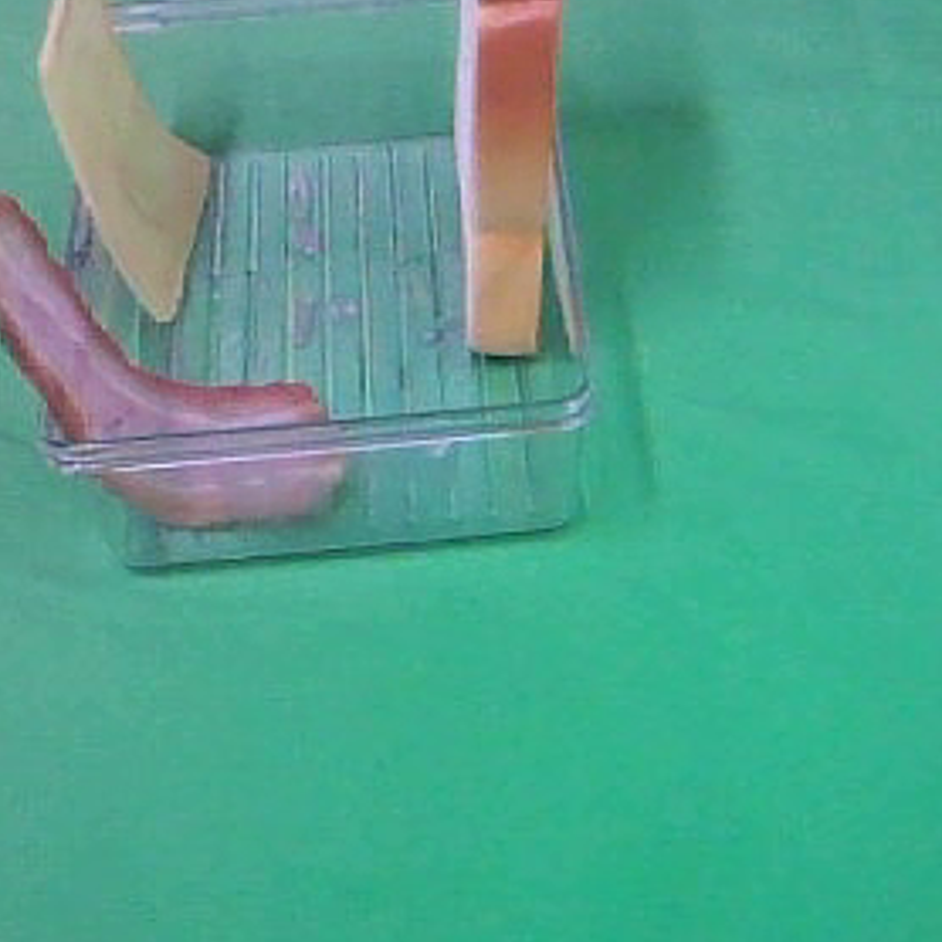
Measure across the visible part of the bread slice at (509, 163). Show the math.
Real size ≈ 2.3 cm
Opposite edges: (459, 161), (551, 165)
Size in pixels = √((551 - 459)² + (165 - 161)²) = 92 px
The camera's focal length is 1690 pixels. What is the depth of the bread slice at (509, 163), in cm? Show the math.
Depth = focal length · real size / size in pixels = 1690 · 2.3 / 92 = 42.2 cm
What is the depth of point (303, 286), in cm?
50.1
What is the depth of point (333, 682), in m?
0.416
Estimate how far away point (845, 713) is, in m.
0.406
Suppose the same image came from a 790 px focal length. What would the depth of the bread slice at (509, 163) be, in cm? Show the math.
Depth = focal length · real size / size in pixels = 790 · 2.3 / 92 = 19.7 cm
